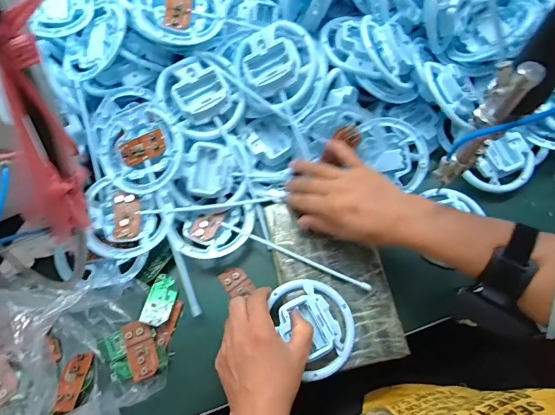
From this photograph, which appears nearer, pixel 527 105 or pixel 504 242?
pixel 527 105

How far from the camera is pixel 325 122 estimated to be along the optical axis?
46.0 centimetres

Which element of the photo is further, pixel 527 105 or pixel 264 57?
pixel 264 57

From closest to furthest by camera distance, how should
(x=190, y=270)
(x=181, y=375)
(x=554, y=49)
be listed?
(x=554, y=49), (x=181, y=375), (x=190, y=270)

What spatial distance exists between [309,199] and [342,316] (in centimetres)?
13.7

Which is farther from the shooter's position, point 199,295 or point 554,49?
point 199,295

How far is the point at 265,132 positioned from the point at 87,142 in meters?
0.221

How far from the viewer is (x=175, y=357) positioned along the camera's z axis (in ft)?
1.410

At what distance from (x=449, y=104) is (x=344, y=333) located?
30.1 centimetres

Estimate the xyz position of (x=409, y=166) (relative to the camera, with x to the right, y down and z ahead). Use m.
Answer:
(0.170, -0.053, 0.495)

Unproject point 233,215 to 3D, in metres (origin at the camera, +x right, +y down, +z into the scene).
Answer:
(-0.056, 0.010, 0.478)

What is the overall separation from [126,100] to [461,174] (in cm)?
44.9

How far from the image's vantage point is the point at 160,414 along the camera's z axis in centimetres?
40.2

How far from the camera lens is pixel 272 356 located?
13.82 inches

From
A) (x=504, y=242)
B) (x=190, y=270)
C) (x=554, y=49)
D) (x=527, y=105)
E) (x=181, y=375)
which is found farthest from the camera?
(x=190, y=270)

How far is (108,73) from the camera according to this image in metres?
0.490

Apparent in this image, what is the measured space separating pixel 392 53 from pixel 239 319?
0.361 meters

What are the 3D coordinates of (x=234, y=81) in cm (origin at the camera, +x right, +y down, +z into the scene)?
(-5.3, -15.4, 46.9)

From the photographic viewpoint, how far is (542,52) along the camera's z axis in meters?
0.263

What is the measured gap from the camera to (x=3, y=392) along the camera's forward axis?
1.245 feet

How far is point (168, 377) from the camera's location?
0.421 m

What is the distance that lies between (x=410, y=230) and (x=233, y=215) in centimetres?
21.1

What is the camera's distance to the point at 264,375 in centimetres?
34.4
